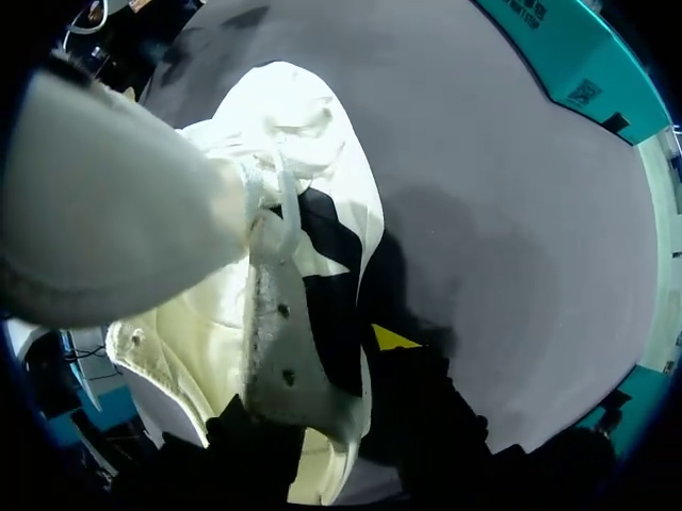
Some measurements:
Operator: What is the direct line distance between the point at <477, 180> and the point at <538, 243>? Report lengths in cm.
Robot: 7.2 cm
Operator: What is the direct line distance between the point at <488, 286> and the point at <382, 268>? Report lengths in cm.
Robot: 7.8 cm
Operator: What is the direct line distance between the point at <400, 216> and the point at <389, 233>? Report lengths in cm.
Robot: 1.3 cm
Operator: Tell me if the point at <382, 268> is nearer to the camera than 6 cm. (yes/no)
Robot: no
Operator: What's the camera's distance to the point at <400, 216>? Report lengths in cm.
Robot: 14.5 cm
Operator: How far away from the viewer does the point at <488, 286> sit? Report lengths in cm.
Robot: 13.3 cm
